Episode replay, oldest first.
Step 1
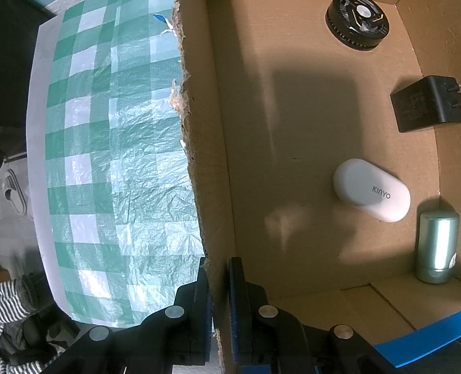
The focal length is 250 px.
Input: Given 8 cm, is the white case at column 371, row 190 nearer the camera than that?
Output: No
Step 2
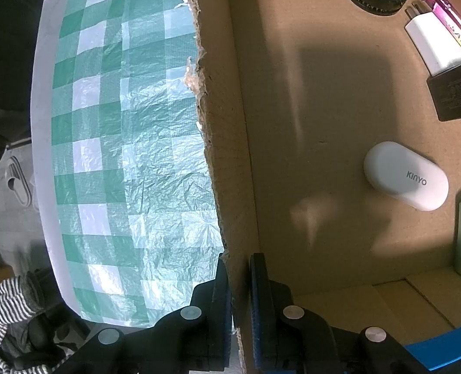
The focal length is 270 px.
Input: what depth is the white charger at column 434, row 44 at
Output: Maybe 14.2 cm.
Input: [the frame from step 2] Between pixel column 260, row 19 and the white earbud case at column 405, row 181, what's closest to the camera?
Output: The nearer one is the white earbud case at column 405, row 181.
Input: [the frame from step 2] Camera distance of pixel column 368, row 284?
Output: Around 19.2 cm.
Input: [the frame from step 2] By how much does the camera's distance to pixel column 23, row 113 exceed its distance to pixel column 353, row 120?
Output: It's 36.5 cm farther away.
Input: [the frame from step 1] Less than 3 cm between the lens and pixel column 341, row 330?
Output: No
